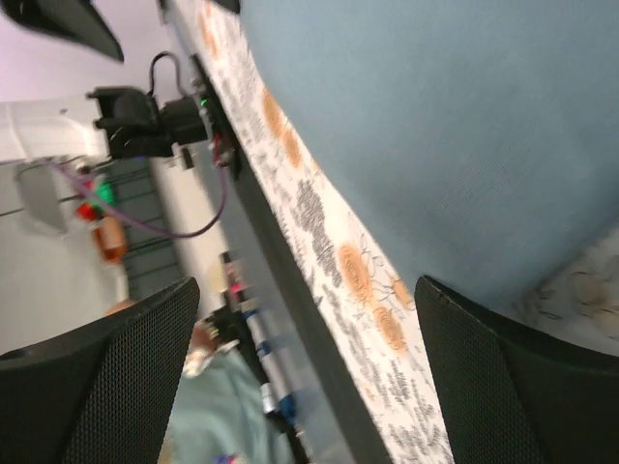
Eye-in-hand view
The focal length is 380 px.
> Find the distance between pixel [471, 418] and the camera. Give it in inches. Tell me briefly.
The z-distance from the camera to pixel [471, 418] is 3.8 in.
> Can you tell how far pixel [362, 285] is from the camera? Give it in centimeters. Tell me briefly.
Along the camera's viewing axis, pixel [362, 285] is 24.3 cm out.
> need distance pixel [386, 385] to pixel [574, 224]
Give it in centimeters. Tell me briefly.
Pixel [386, 385] and pixel [574, 224] are 19.2 cm apart.
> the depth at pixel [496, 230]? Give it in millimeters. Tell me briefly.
From where the picture was taken, pixel [496, 230] is about 111 mm away.
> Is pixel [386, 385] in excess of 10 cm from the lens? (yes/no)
yes
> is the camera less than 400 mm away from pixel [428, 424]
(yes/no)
yes
